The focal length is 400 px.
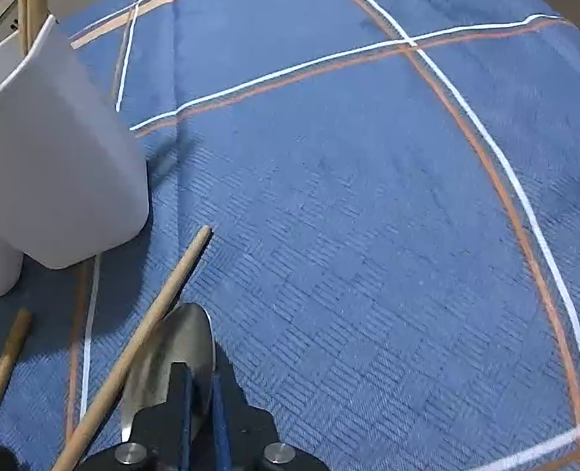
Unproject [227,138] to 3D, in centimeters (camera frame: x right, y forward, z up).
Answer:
(-2.9, 18.8, 4.7)

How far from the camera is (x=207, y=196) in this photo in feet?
0.560

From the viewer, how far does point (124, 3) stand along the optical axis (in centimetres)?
36.2

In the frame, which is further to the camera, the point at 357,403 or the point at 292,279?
the point at 292,279

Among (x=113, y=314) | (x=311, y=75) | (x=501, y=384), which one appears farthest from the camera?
(x=311, y=75)

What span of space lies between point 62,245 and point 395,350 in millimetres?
141

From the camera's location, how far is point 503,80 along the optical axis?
0.556ft

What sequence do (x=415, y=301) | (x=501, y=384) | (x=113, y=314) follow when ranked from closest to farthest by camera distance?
(x=501, y=384)
(x=415, y=301)
(x=113, y=314)

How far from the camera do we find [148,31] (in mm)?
291

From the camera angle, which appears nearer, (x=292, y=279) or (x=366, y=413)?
(x=366, y=413)

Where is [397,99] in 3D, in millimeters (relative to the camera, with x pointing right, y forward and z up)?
(53, 176, 64)

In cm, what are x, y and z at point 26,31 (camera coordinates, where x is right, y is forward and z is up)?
(-10.1, 12.1, 8.9)

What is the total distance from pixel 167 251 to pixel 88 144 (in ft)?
0.185

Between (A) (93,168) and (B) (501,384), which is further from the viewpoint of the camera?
(A) (93,168)

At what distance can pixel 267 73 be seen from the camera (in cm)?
21.0

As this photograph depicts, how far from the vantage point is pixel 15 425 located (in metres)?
0.128

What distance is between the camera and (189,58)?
9.53 inches

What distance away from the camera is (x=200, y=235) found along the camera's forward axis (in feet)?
0.517

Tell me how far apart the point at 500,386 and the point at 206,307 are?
0.107 metres

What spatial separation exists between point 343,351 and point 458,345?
0.038 m

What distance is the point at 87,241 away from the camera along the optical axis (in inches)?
6.10

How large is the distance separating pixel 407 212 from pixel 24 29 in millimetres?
169

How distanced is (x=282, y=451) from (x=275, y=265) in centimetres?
7.7
